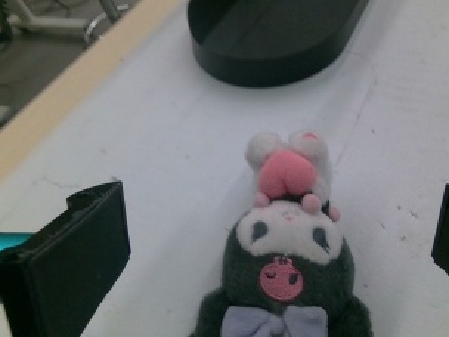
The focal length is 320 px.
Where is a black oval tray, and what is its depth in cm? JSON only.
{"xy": [268, 37], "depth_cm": 31.2}
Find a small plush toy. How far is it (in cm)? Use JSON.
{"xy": [284, 256], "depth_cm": 14.5}
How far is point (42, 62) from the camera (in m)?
1.539
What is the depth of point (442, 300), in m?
0.171
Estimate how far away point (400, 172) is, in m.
0.215
